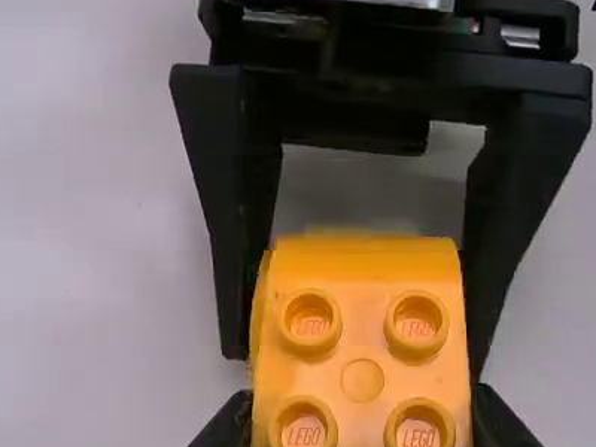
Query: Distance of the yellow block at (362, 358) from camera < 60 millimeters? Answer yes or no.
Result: No.
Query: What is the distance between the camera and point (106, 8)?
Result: 296 millimeters.
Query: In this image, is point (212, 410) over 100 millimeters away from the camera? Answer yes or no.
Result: Yes.
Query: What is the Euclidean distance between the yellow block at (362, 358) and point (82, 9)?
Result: 270 millimeters.
